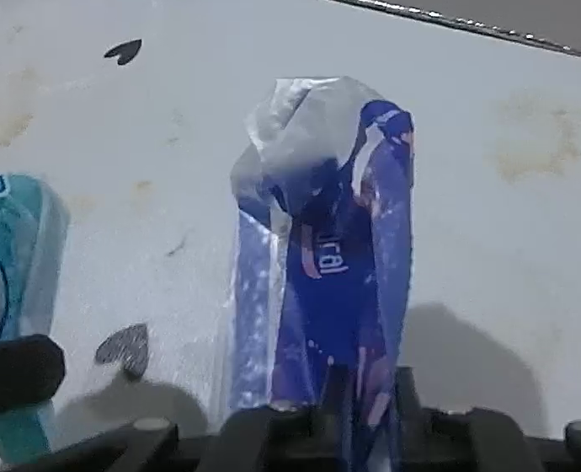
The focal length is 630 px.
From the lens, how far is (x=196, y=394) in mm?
238

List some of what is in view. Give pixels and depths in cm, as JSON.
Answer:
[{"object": "blue wrapper", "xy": [340, 264], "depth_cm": 15.7}]

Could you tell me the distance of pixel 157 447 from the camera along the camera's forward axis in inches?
3.36

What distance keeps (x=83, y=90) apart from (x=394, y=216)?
0.992 feet

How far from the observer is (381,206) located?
0.463ft

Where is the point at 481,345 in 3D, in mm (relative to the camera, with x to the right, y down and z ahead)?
(71, 41, 224)

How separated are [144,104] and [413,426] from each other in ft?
0.994

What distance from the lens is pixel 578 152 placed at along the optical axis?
0.271m

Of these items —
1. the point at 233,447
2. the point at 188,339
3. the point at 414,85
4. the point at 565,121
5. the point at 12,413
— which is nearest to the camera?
the point at 233,447

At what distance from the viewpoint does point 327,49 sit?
35.5 cm

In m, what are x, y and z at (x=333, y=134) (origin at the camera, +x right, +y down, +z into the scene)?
(0.011, -0.027, 0.165)

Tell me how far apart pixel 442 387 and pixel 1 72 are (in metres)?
0.385

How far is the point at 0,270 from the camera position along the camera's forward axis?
0.166 meters

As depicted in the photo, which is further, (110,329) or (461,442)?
(110,329)

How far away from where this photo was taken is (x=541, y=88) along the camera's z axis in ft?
0.990

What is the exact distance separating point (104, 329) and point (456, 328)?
5.88 inches

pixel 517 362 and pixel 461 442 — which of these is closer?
pixel 461 442

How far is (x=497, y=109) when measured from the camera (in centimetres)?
29.8
